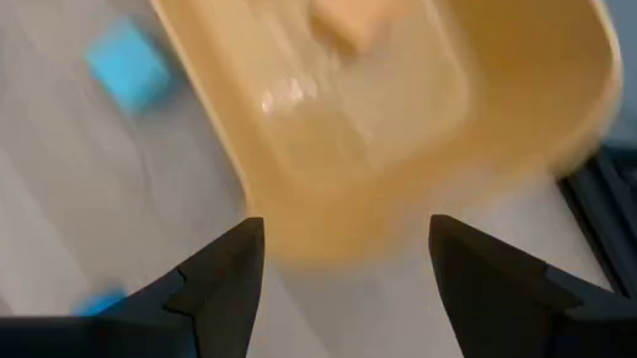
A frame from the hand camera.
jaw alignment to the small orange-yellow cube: Right by 11 mm, up by 61 mm.
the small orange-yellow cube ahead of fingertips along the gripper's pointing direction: 95 mm.
